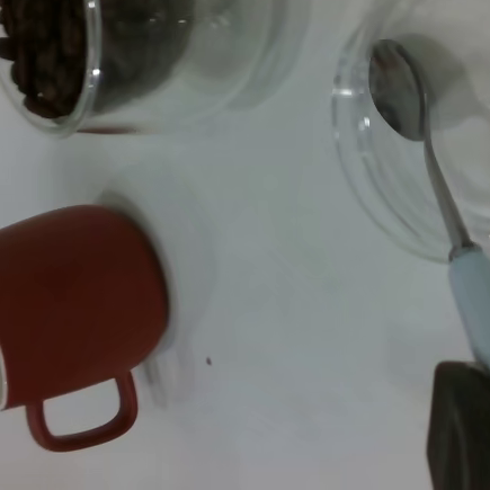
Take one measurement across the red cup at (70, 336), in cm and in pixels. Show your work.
Physical size ≈ 12.6 cm
Edges: (27, 219), (109, 440)
Size in pixels = √((109 - 27)² + (440 - 219)²) = 236 px
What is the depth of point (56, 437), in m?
0.351
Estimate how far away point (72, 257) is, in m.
0.322
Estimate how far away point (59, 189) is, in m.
0.422
